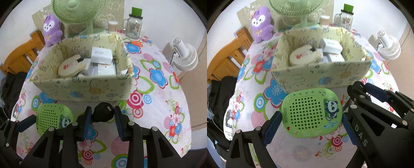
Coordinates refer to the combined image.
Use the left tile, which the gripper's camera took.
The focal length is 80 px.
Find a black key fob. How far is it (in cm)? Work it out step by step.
Pixel: (103, 114)
Endpoints: (102, 102), (102, 122)
Apparent size = 122 - 102 = 20 px
True size ~ 3.2 cm
Distance = focal length * true size / apparent size = 80 * 3.2 / 20 = 12.8 cm
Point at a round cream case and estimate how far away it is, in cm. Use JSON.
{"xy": [72, 68], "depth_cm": 18.8}
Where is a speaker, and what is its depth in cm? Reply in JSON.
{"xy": [54, 116], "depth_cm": 11.4}
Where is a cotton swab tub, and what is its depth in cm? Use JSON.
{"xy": [112, 26], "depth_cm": 33.6}
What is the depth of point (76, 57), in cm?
20.7
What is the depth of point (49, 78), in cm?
16.6
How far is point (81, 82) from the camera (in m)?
0.114
